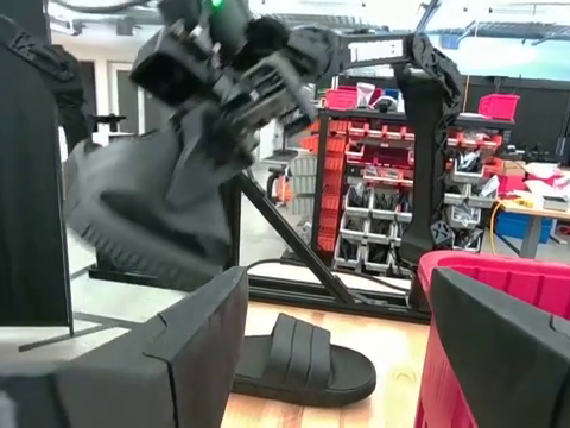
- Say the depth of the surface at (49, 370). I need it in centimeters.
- ~3.6 cm
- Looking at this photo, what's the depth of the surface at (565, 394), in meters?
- ~0.056 m
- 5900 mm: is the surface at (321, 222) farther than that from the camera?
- no
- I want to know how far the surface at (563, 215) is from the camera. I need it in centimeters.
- ~188.2 cm
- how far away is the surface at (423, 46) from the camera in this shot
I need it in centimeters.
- ~49.7 cm
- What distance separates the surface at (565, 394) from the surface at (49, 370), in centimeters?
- ~6.9 cm
